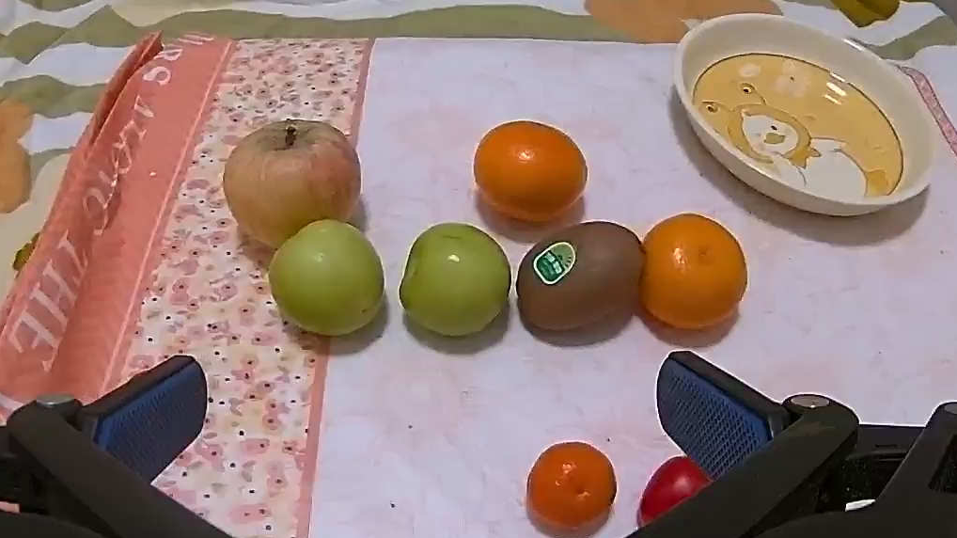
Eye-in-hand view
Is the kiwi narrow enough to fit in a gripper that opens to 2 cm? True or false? false
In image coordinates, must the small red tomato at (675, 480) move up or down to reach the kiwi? up
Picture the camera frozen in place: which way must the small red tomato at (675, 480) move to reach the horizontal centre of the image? left
